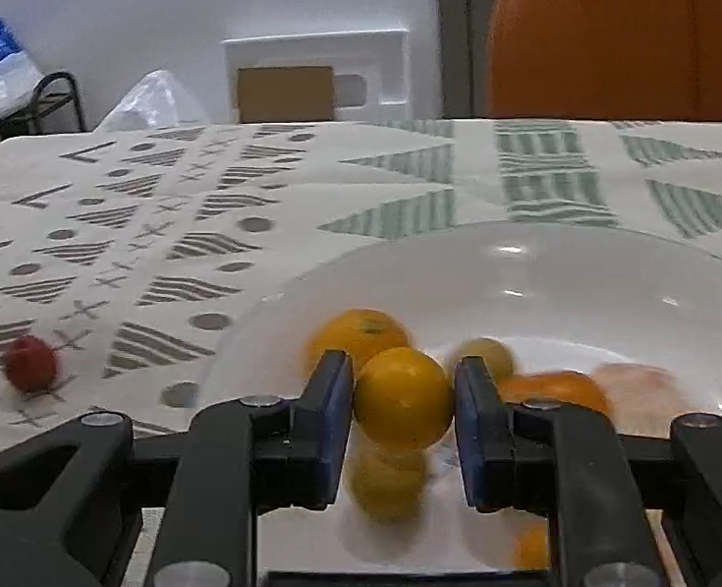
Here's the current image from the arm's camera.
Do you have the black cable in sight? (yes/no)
no
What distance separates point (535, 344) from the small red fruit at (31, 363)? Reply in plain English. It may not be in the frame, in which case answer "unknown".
The distance of point (535, 344) from the small red fruit at (31, 363) is about 21.3 centimetres.
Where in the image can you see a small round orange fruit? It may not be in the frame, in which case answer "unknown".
(404, 395)
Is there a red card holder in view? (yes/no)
no
